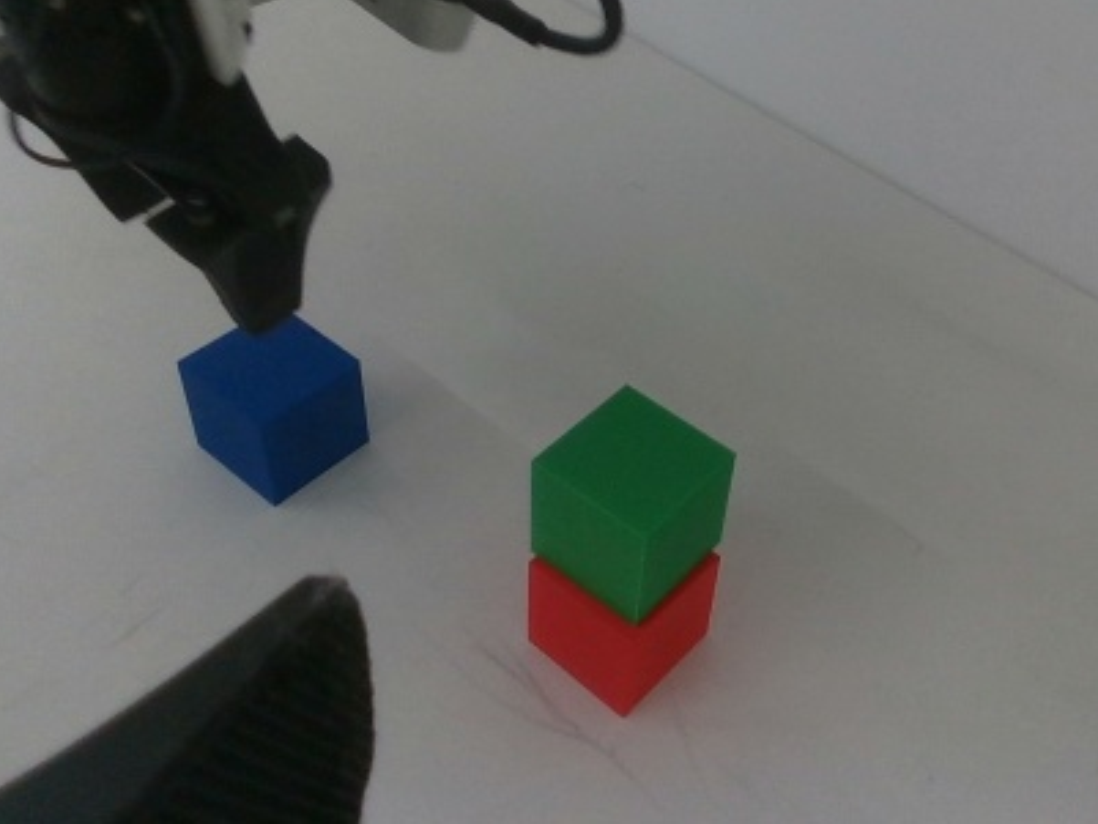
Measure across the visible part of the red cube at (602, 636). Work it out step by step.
Real size ~ 6.8 cm
Opposite edges: (529, 639), (704, 633)
Size in pixels = sqrt((704 - 529)**2 + (639 - 633)**2) = 175 px
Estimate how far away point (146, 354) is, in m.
0.572
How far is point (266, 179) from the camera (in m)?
0.395
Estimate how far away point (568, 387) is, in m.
0.585
